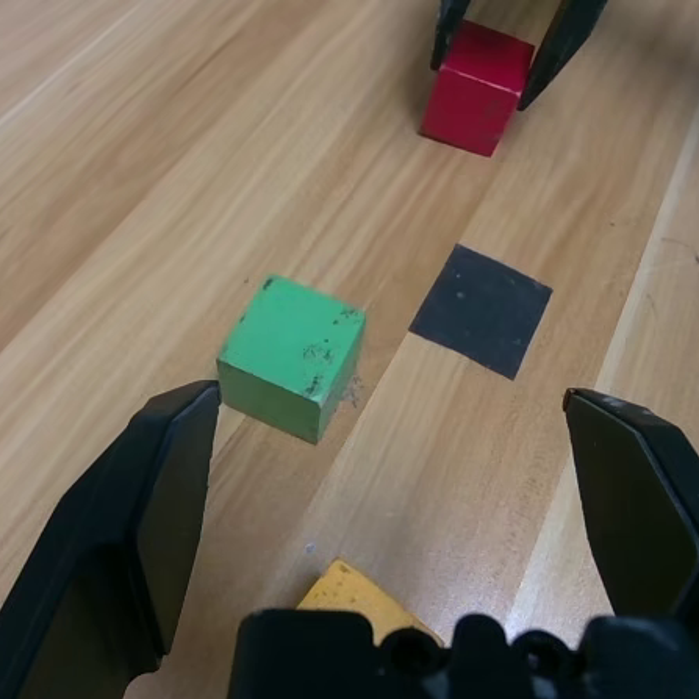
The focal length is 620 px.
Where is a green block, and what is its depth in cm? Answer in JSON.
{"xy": [293, 354], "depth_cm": 20.6}
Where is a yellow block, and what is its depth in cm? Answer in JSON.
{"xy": [354, 593], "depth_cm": 17.2}
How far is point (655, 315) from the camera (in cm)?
27.0
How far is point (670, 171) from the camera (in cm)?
31.0
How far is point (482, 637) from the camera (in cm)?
6.2
